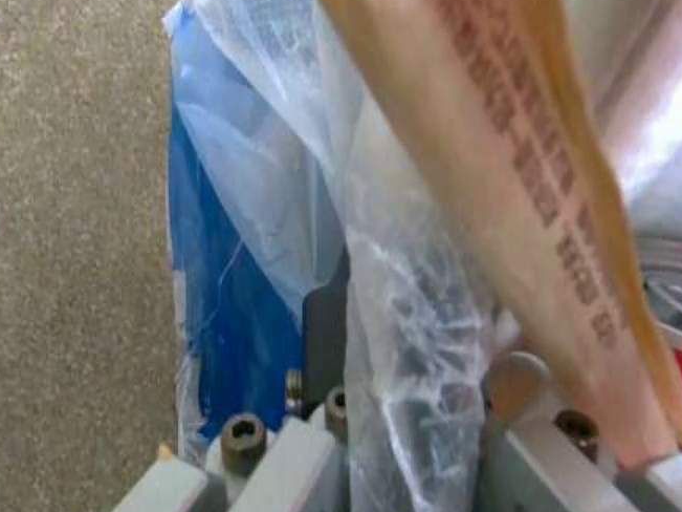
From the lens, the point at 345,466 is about 0.10 meters away.
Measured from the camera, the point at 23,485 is 0.25 meters away.
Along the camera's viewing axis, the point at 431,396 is 0.09 meters out.
